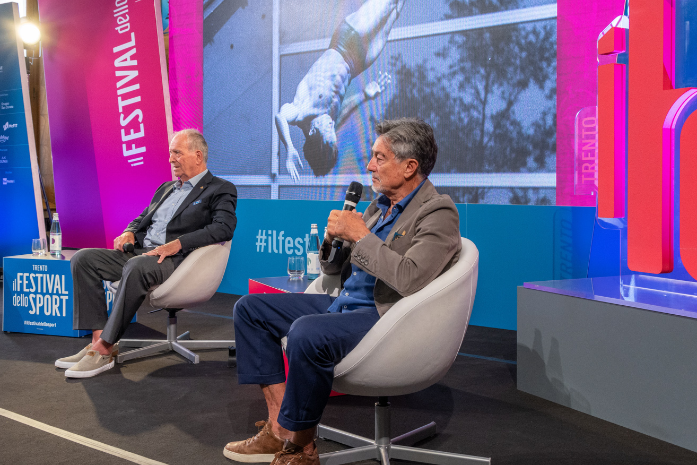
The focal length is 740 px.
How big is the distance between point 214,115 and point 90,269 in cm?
340

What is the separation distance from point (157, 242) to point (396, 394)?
213 centimetres

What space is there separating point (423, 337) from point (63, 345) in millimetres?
2864

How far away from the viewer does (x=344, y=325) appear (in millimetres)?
2265

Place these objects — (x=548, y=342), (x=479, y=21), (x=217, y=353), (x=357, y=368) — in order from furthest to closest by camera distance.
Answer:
(x=479, y=21) → (x=217, y=353) → (x=548, y=342) → (x=357, y=368)

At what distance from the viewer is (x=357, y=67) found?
5.97 m

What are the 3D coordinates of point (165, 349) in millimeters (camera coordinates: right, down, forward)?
(-1006, 635, 4109)

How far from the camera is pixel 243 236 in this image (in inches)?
243

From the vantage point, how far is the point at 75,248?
5456 mm

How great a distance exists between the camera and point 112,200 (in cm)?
510

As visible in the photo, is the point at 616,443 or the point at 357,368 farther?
the point at 616,443

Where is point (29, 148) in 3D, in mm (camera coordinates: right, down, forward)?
(-2549, -677, 5899)

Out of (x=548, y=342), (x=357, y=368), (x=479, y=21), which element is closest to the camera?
(x=357, y=368)

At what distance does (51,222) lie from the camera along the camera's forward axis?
24.8ft

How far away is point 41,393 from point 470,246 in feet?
7.15

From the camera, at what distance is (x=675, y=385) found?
2733mm

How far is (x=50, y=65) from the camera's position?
536 centimetres

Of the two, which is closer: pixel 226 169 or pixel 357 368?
pixel 357 368

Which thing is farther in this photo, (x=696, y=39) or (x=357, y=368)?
(x=696, y=39)

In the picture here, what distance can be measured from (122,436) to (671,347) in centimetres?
208

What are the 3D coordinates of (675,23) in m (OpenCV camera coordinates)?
(1.33, -0.85, 2.93)

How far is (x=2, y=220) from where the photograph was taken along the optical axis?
6293 mm

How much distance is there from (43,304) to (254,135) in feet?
8.75
